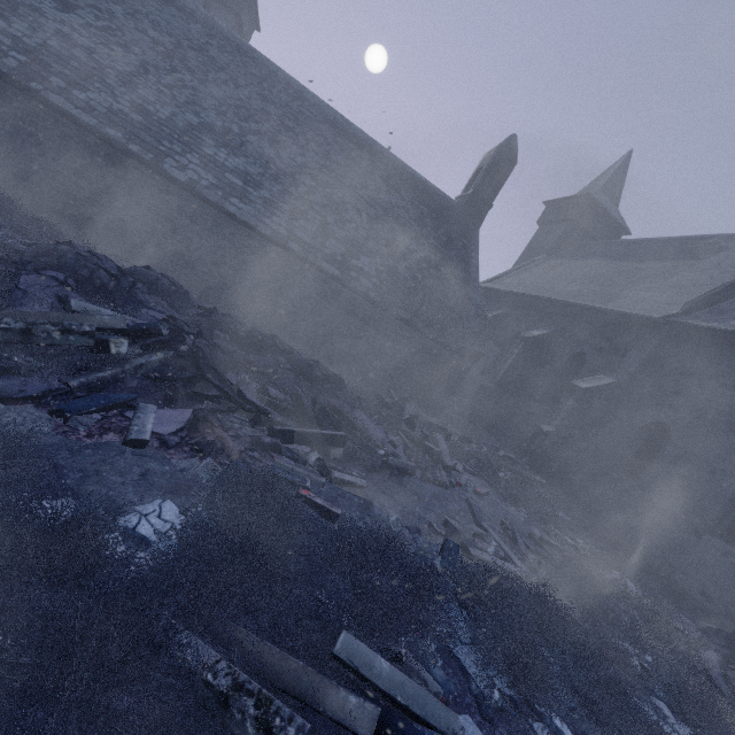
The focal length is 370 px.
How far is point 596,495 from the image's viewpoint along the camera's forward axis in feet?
39.2

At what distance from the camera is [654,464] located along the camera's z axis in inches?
429

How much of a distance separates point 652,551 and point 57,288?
1452cm

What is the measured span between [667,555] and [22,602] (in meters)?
12.9

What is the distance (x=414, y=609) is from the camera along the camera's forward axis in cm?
380

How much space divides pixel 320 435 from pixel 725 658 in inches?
353

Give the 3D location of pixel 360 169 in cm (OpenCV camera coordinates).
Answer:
(-31, -824, 1528)

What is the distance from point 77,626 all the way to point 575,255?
25.9m

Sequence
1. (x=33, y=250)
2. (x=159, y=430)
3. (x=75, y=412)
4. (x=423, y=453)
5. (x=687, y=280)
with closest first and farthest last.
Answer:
(x=75, y=412)
(x=159, y=430)
(x=33, y=250)
(x=423, y=453)
(x=687, y=280)

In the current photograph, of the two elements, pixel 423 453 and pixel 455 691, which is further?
pixel 423 453

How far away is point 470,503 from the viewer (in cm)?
798

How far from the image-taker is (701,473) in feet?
32.2

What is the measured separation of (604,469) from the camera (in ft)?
39.7

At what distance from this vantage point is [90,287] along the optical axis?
617 cm

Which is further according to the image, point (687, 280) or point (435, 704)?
point (687, 280)

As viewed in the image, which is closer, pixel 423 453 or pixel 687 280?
pixel 423 453

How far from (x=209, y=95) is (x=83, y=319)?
11.6 meters

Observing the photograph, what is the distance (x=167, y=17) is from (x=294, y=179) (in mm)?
7810

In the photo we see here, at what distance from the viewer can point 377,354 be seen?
13180mm

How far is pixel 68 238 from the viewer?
9281mm

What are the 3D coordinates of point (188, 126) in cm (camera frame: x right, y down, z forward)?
(-557, -750, 1145)

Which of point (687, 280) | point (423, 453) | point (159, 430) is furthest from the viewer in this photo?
point (687, 280)

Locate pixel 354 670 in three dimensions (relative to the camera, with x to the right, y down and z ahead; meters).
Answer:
(-0.10, 2.26, 2.75)
